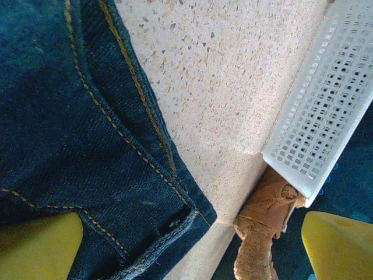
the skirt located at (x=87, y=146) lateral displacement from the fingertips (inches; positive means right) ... -1.5
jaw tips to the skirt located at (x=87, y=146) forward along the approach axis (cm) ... 0.8
